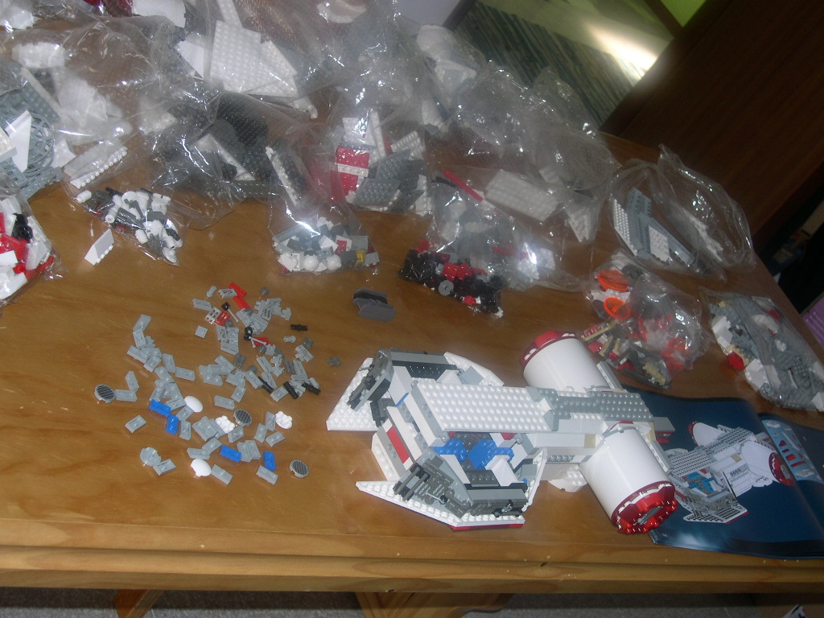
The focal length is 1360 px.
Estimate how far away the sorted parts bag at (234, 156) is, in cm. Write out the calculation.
Edges: (250, 96), (191, 226)
Real size ≈ 13.3 cm
Size in the image = √((250 - 191)² + (226 - 96)²) = 143 px
Distance from the camera = focal length · real size / size in the image = 1360 · 13.3 / 143 = 126.5 cm
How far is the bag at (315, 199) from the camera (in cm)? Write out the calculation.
Edges: (271, 145), (335, 272)
Real size ≈ 13.7 cm
Size in the image = √((335 - 271)² + (272 - 145)²) = 142 px
Distance from the camera = focal length · real size / size in the image = 1360 · 13.7 / 142 = 131.2 cm
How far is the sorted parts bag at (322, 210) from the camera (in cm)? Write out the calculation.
Edges: (271, 144), (336, 272)
Real size ≈ 13.8 cm
Size in the image = √((336 - 271)² + (272 - 144)²) = 144 px
Distance from the camera = focal length · real size / size in the image = 1360 · 13.8 / 144 = 130.3 cm
